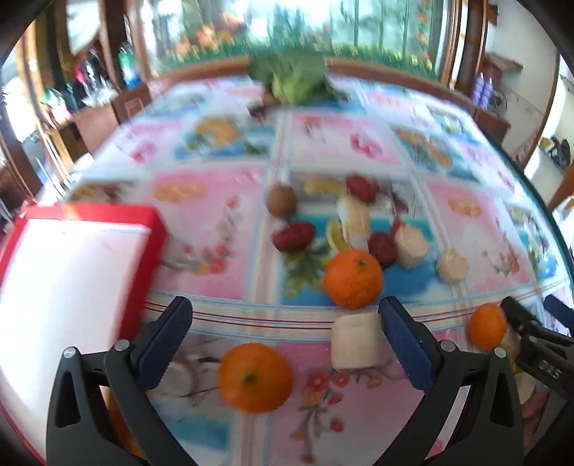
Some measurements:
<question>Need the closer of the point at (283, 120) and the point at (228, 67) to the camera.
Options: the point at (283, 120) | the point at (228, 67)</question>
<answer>the point at (283, 120)</answer>
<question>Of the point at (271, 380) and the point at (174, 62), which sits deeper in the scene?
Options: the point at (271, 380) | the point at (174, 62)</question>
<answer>the point at (174, 62)</answer>
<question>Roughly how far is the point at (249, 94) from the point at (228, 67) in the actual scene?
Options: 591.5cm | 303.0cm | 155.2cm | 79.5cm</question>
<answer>79.5cm</answer>
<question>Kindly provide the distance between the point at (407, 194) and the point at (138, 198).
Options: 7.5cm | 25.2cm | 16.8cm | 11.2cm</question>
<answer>25.2cm</answer>
